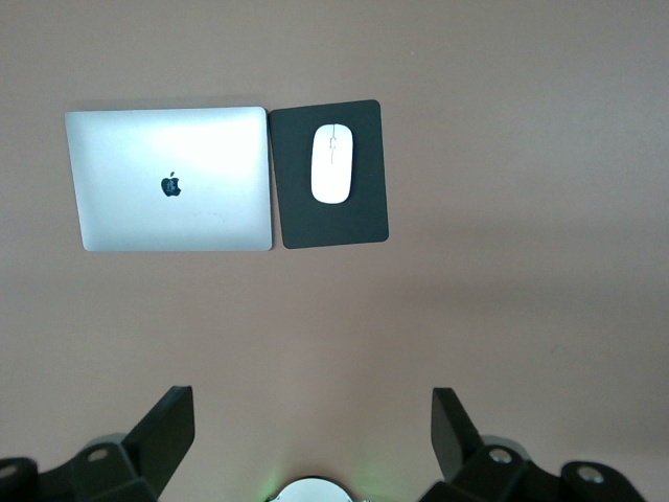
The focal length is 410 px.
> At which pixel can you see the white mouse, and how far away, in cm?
(332, 163), 59.3 cm
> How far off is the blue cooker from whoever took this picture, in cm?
not in this picture
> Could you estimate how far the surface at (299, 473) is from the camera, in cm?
71.4 cm
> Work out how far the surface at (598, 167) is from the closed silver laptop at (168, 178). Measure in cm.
64.0 cm
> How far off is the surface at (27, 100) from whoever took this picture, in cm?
60.2 cm
